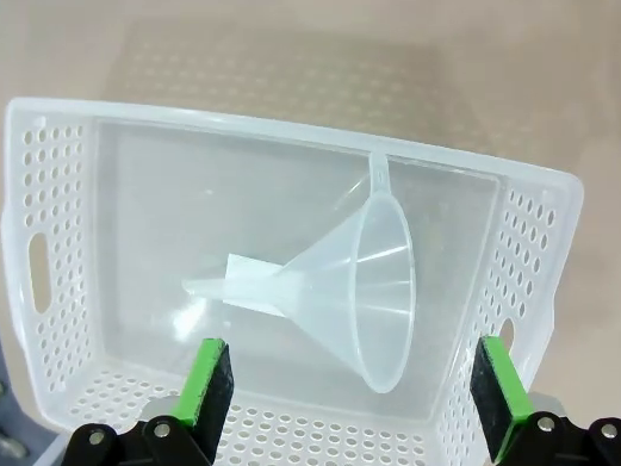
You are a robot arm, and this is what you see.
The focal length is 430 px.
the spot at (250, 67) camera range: 23.8 cm.
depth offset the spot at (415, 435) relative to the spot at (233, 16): 5.0 cm.
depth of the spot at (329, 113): 24.0 cm.
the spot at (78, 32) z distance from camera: 24.3 cm.
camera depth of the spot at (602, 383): 26.2 cm.
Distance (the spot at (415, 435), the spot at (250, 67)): 27.0 cm.
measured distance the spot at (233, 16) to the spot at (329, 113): 8.4 cm.
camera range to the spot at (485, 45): 21.7 cm.
